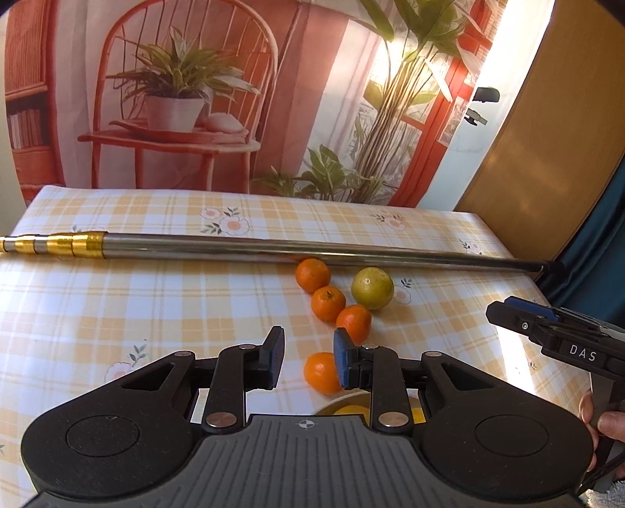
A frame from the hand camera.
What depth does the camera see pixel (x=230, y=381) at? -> about 0.077 m
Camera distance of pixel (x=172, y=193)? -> about 0.386 m
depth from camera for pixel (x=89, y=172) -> about 0.583 m
